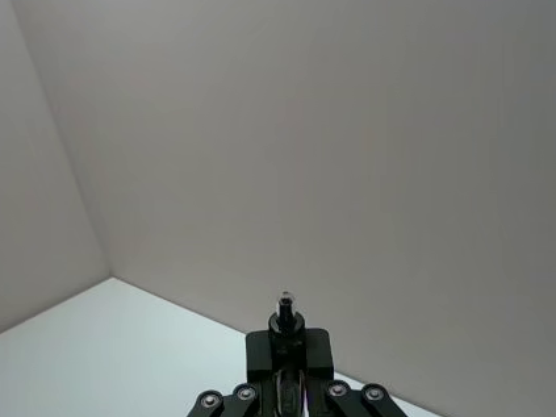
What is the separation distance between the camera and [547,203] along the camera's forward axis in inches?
13.30

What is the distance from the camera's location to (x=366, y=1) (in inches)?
14.64

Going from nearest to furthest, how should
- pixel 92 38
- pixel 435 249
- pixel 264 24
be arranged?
1. pixel 435 249
2. pixel 264 24
3. pixel 92 38

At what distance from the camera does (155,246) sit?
2.608 ft

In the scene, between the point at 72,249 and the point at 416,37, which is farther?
the point at 72,249

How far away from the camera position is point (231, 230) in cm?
62.4

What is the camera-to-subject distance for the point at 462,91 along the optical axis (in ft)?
1.14

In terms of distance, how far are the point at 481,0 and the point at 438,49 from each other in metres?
0.04

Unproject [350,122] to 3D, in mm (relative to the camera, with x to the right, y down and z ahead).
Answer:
(60, -71, 430)

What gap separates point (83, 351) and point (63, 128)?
37.5 centimetres

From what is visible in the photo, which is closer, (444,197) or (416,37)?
(416,37)

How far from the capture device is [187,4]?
0.52m

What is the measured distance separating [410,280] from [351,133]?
0.453 feet

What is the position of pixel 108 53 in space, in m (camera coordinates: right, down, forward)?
(-0.221, -0.202, 0.664)

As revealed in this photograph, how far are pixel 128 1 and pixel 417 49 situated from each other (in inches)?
14.75

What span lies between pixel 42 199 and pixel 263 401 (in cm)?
83.3

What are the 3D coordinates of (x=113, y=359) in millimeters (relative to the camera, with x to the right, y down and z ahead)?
(-225, 206, 711)

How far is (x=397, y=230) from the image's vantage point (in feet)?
1.45

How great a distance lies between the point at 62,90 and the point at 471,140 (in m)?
0.68

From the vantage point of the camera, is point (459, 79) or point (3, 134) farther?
point (3, 134)

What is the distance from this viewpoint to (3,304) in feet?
2.81

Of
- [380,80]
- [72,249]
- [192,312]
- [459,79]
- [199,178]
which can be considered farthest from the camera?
[72,249]

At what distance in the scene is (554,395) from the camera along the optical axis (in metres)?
0.39
